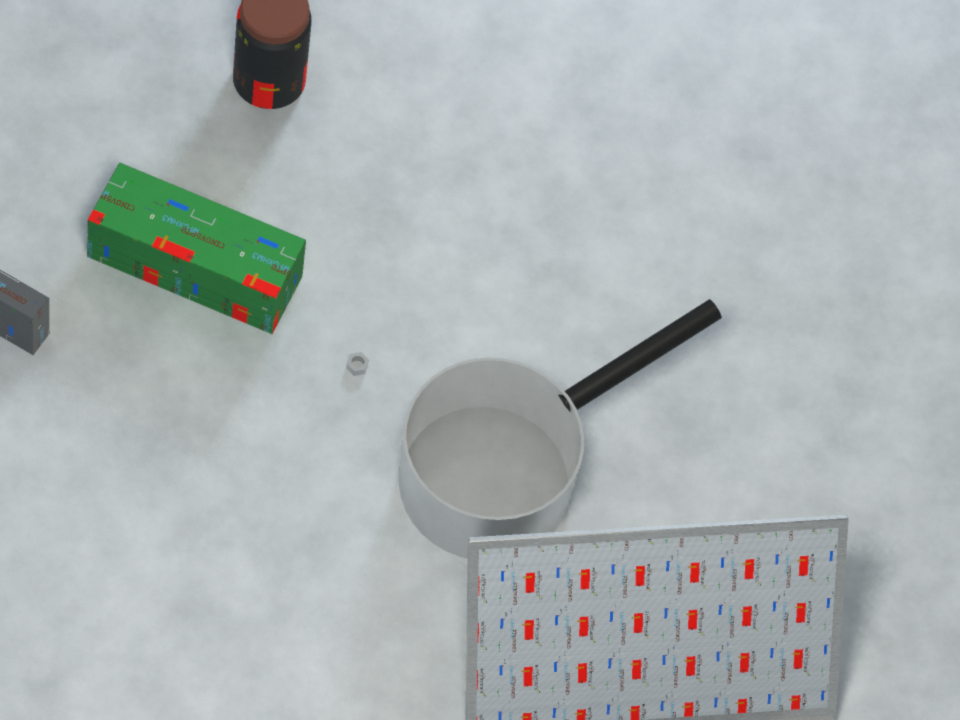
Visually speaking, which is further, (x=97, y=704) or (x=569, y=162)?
(x=569, y=162)

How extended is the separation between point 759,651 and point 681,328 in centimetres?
32.3

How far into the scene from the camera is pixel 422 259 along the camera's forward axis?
4.141 m

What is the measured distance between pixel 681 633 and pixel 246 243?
57.3cm

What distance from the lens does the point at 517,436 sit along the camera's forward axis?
405.4 centimetres

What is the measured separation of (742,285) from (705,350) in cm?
8.4

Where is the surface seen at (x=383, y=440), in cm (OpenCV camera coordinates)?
(-9.2, 7.7, 404.5)

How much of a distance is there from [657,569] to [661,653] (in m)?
0.091

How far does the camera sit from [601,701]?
389.3 cm

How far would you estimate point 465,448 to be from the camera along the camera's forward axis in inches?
159.20

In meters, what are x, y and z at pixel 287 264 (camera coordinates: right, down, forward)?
(-0.184, -0.091, 4.040)

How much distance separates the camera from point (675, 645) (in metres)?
3.875

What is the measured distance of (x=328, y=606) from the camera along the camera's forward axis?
3.958 m

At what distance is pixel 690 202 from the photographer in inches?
165.29

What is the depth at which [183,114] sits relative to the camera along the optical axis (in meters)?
4.195
